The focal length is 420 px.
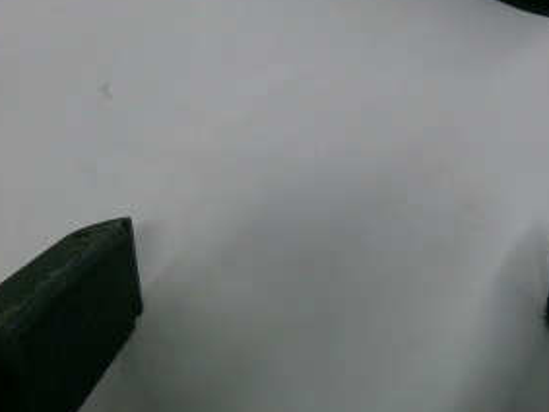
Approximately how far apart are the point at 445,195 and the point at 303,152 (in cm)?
4.0

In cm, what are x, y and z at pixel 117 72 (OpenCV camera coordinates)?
(-4.9, -4.2, 13.7)

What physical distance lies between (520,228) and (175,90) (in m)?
0.106

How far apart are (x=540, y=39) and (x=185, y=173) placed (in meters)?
0.121

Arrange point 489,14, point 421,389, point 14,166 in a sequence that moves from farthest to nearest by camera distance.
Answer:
point 489,14 > point 14,166 > point 421,389

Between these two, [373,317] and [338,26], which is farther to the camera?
[338,26]

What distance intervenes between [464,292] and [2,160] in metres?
0.120

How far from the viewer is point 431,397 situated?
89 mm

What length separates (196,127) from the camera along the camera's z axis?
113mm

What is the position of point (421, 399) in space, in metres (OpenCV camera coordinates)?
(0.032, 0.042, 0.089)

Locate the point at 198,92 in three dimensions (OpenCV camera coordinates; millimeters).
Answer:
(-23, -35, 131)

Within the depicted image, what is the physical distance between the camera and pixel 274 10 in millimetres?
145

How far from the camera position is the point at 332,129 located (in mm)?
122

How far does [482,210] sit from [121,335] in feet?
0.296

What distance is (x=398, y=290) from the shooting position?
100mm

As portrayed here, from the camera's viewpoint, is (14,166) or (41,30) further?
(41,30)

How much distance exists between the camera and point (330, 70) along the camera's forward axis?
13.1 centimetres

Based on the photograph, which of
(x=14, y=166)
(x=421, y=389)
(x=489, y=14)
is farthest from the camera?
(x=489, y=14)

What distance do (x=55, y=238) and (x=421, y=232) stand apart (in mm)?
88

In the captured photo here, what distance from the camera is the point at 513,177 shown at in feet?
0.362

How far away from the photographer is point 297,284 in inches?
4.06

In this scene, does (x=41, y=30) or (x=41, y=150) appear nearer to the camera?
(x=41, y=150)

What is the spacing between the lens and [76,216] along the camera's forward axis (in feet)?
0.337
